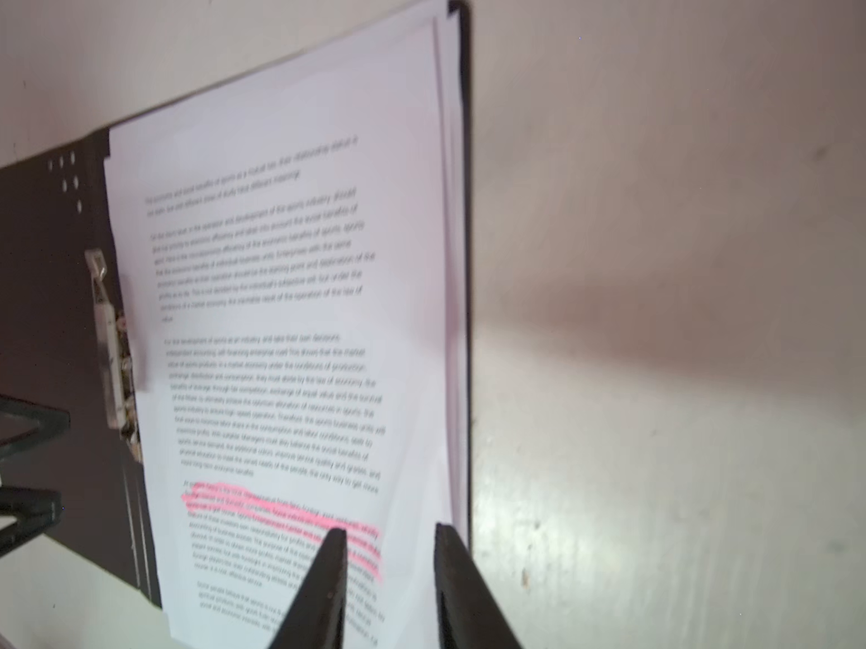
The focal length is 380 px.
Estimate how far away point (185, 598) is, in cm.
26.5
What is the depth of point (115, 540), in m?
0.302
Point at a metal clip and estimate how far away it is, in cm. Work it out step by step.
Pixel: (113, 347)
Edge pixels: (100, 249), (125, 441)
Size in pixels = sqrt((125 - 100)^2 + (441 - 249)^2) = 194 px
Physical size: about 12.7 cm
Depth = focal length * physical size / size in pixels = 380 * 12.7 / 194 = 24.9 cm
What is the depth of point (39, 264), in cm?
29.7
